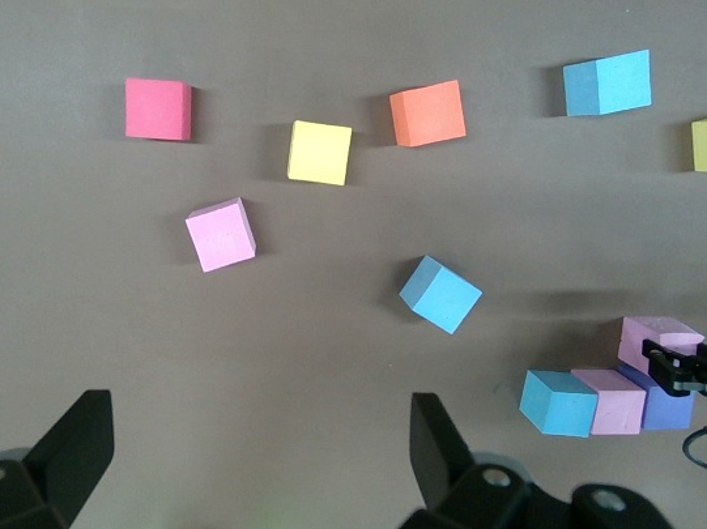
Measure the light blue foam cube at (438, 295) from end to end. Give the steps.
True size ≈ 7.6 cm
Opposite edges: (411, 277), (467, 314)
Size in the image = √((467 - 411)² + (314 - 277)²) = 67 px
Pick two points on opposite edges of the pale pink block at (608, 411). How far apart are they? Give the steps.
True size ≈ 8.1 cm
Opposite edges: (608, 370), (608, 434)
Size in the image = 434 - 370 = 64 px
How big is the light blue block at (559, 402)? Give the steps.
True size ≈ 8.3 cm
Opposite edges: (553, 433), (565, 372)
Size in the image = √((565 - 553)² + (433 - 372)²) = 62 px
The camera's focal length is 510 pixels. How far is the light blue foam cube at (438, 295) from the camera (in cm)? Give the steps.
Distance from the camera = focal length · true size / size in the image = 510 · 7.6 / 67 = 57.9 cm
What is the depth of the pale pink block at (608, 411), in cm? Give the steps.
Distance from the camera = focal length · true size / size in the image = 510 · 8.1 / 64 = 64.5 cm
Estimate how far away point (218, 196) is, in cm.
60.7
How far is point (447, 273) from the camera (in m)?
0.578
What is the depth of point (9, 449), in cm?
65.1
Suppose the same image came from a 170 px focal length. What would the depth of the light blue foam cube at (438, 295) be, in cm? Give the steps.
Distance from the camera = focal length · true size / size in the image = 170 · 7.6 / 67 = 19.3 cm
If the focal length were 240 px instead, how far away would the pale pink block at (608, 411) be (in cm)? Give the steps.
Distance from the camera = focal length · true size / size in the image = 240 · 8.1 / 64 = 30.4 cm
